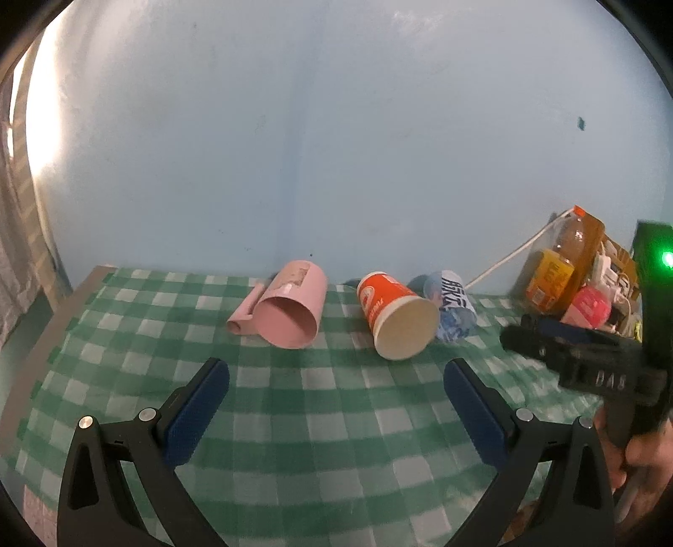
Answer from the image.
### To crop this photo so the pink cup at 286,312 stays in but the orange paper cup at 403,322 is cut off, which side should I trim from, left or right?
right

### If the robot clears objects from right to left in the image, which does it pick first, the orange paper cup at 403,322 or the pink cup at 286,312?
the orange paper cup

